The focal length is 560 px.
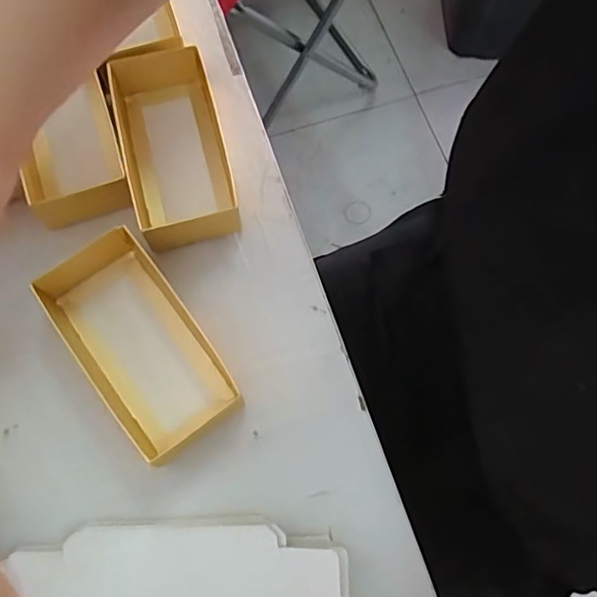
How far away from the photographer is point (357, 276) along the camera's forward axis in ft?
1.717

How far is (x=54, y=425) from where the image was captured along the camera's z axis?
0.305 metres

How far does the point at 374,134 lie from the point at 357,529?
104.3 centimetres

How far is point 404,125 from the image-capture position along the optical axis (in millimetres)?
1204

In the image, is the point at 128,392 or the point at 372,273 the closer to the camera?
the point at 128,392

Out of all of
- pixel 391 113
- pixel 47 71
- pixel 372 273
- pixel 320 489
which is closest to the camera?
pixel 47 71

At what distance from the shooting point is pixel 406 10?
1.325 metres

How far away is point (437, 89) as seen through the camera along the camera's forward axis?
1244 mm

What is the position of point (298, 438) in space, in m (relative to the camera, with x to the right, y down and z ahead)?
(0.000, 0.076, 0.304)

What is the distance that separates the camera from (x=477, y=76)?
124.9cm

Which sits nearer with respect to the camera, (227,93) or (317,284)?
(317,284)

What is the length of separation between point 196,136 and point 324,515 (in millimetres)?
245

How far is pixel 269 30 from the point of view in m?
0.900

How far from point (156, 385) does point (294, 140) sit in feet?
3.198

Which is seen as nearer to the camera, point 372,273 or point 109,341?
point 109,341

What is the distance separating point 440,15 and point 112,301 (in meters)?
1.339

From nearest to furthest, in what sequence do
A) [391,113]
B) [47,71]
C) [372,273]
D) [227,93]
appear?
[47,71], [227,93], [372,273], [391,113]

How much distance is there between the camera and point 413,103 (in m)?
1.214

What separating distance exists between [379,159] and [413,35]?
403 millimetres

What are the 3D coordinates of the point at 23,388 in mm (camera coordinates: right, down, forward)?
(-151, 49, 308)

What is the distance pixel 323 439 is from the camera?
0.304 meters

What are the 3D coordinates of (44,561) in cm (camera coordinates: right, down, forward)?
(-11.8, 12.2, 26.1)

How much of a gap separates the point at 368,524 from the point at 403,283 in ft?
0.826
